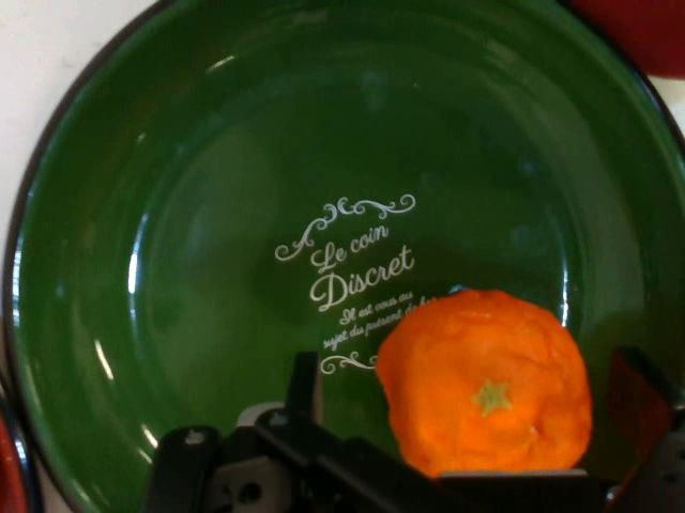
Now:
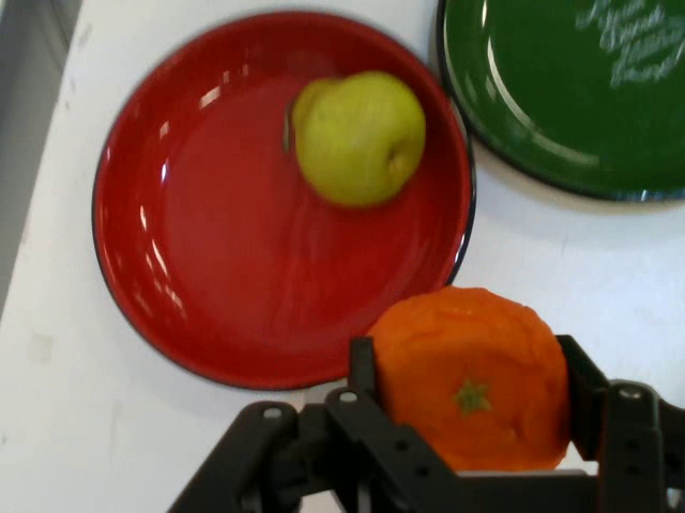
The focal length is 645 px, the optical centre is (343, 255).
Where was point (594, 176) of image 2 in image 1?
out of view
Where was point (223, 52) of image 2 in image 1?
out of view
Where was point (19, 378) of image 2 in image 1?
out of view
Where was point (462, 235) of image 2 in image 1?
out of view
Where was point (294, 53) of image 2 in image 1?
out of view
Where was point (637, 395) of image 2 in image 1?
on the gripper
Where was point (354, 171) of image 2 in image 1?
out of view
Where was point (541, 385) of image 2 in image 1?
moved
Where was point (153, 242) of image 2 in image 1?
out of view
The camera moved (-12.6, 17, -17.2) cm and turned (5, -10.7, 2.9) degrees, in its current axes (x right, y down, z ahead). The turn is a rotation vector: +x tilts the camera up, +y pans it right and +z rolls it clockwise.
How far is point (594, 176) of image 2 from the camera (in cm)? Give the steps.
Match in image 1: out of view, so can't triangulate
Estimated depth ~ 37.9 cm
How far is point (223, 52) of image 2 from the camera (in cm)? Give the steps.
Match in image 1: out of view, so can't triangulate
Estimated depth ~ 43.6 cm
